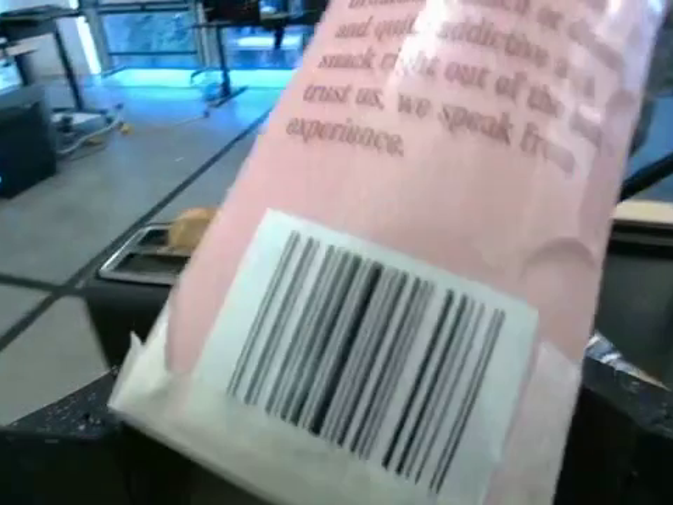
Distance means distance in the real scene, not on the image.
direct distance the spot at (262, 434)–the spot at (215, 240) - 0.028 m
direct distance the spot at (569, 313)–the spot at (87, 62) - 5.101 m
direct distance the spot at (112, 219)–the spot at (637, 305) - 2.566 m
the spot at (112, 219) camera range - 2.539 m
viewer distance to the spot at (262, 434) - 0.055 m
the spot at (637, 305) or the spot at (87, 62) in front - the spot at (637, 305)
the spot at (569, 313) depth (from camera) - 0.063 m
